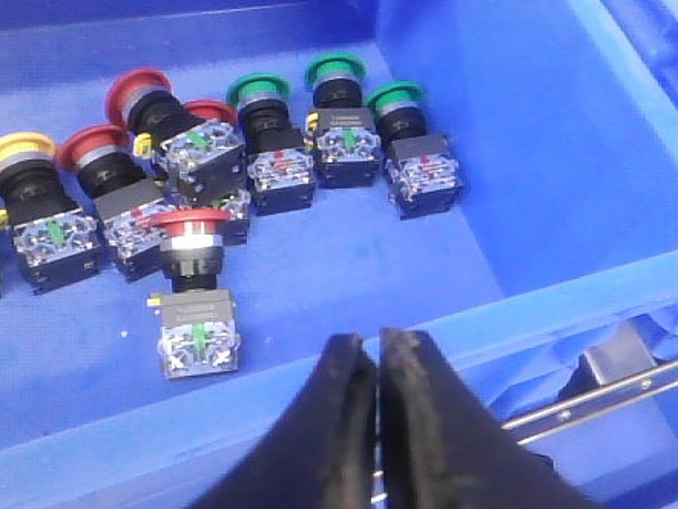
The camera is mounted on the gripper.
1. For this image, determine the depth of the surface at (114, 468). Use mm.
It's about 198 millimeters away.
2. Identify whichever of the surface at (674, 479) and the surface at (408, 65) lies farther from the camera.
The surface at (674, 479) is deeper.
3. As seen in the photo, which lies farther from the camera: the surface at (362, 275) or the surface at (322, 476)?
The farther one is the surface at (362, 275).
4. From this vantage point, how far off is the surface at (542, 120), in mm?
Maybe 359 millimeters.
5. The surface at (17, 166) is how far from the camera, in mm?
384 millimeters, roughly.
